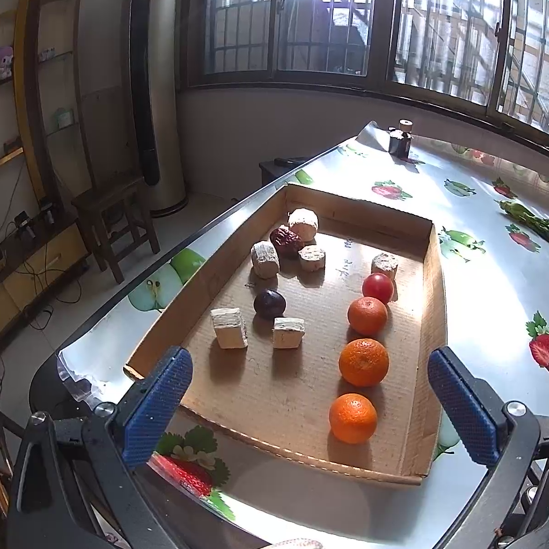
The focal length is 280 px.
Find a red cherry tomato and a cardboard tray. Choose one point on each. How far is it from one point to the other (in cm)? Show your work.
Red cherry tomato: at (379, 286), depth ≈ 24.6 cm
Cardboard tray: at (269, 398), depth ≈ 18.5 cm
Difference in the image plane ≈ 11.8 cm
Depth difference = 24.6 − 18.5 = 6.1 cm
Total distance = √(difference in the image plane² + depth difference²) = √(11.8² + 6.1²) = 13.3 cm
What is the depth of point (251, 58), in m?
1.48
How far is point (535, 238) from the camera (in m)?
0.41
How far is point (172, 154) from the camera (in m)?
1.64
